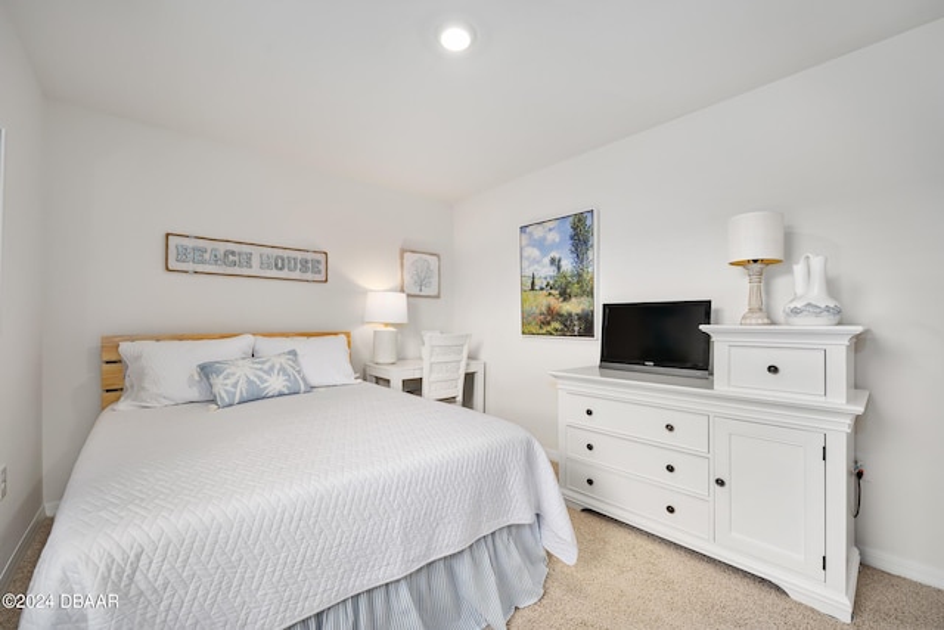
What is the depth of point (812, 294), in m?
1.761
